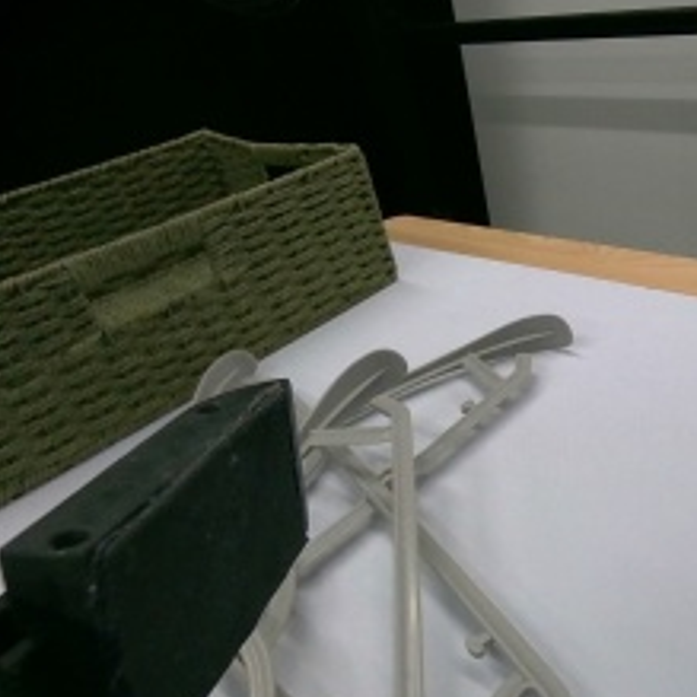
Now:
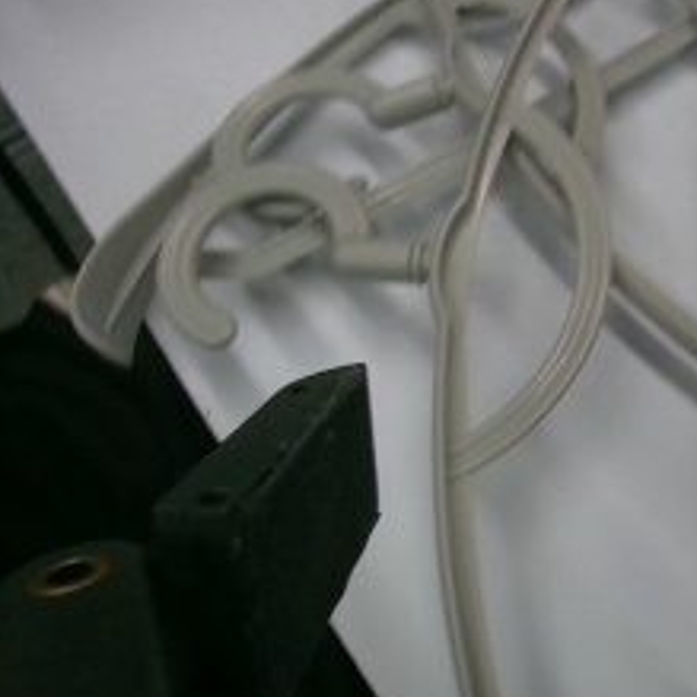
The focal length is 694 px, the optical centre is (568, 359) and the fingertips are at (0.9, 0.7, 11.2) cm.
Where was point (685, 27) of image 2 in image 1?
[367, 504]
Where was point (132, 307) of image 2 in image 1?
out of view
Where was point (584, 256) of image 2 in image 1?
out of view
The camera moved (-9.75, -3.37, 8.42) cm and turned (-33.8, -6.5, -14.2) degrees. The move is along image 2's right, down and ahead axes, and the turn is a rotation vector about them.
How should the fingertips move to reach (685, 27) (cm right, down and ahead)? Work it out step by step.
Same point in image 1: (367, 504)
Lens distortion: small
Without the rotation = (367, 504) rotated by (33.8, 6.5, 14.2) degrees = (463, 36)
Shift in x = 463 − 685 = -222 px
Pixels from centre = 463 − 568 = -105 px
Depth = (focal length × move right − pixels from centre × move ahead) ÷ shift = (694 × (-9.75) − (-105) × 8.42) ÷ (-222) = (-6766.5 − (-884.1)) ÷ (-222) = -5882.4 ÷ (-222) = 26.5 cm
Right of the camera = (x − centre x) × depth ÷ focal length = (685 − 568) × 26.5 ÷ 694 = 4.5 cm
Down from the camera = (y − centre y) × depth ÷ focal length = (27 − 359) × 26.5 ÷ 694 = -12.7 cm
From the fingertips = (right, down, depth) − fingertips = (4.5, -12.7, 26.5) − (0.9, 0.7, 11.2) = (3.6, -13.4, 15.3) cm
Between the fingers? no
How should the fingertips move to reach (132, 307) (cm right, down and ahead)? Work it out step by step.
Same point in image 1: out of view, so can't triangulate
Estimated depth ≈ 22.4 cm
Right of the camera = (x − centre x) × depth ÷ focal length = (132 − 568) × 22.4 ÷ 694 = -14.1 cm
Down from the camera = (y − centre y) × depth ÷ focal length = (307 − 359) × 22.4 ÷ 694 = -1.7 cm
From the fingertips = (right, down, depth) − fingertips = (-14.1, -1.7, 22.4) − (0.9, 0.7, 11.2) = (-15.0, -2.4, 11.2) cm
Between the fingers? no
